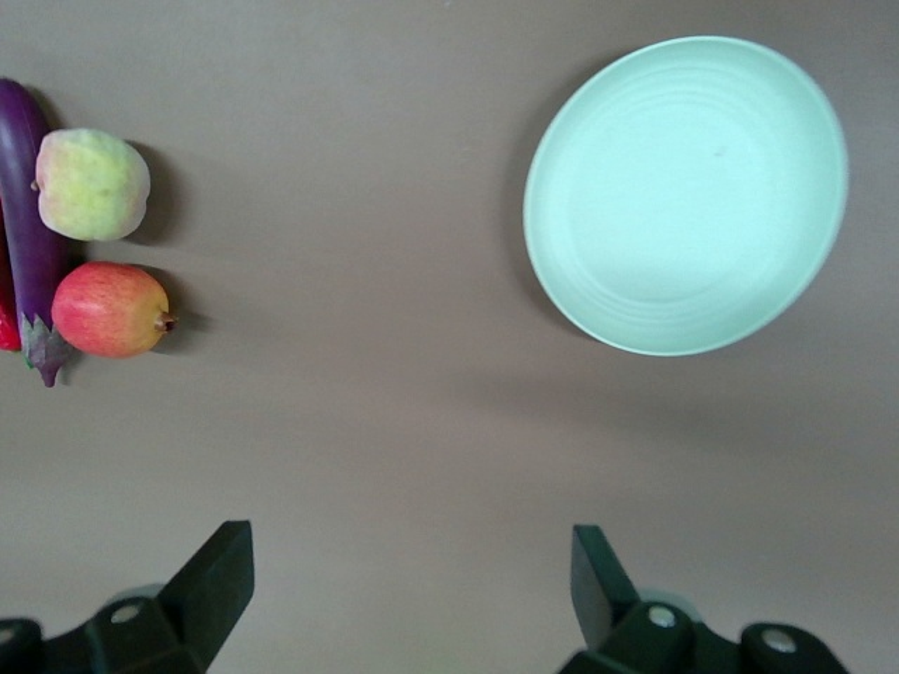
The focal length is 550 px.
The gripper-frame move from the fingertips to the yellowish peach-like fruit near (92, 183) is 23.7 cm left, 14.3 cm up and 23.0 cm forward.
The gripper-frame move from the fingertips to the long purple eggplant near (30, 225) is 31.3 cm left, 11.8 cm up and 27.0 cm forward.
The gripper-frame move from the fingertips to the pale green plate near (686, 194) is 18.9 cm right, 13.9 cm up and 25.9 cm forward.
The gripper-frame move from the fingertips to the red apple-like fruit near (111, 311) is 24.2 cm left, 5.3 cm up and 24.9 cm forward.
